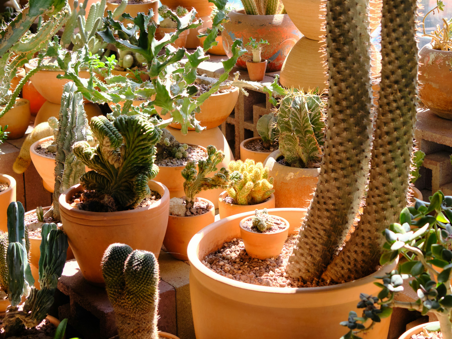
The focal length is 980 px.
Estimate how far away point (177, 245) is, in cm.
186.1
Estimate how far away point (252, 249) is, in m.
1.668
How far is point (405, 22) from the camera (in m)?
1.426
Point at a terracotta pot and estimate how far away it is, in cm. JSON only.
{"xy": [275, 331], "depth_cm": 148.0}
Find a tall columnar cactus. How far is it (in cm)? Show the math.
Pixel: (66, 140)
Endpoints: (59, 219), (73, 82)
Size in pixels = √((73 - 59)² + (219 - 82)²) = 138 px
True size ≈ 26.8 cm
Depth = focal length × true size / size in pixels = 980 × 26.8 / 138 = 190.3 cm
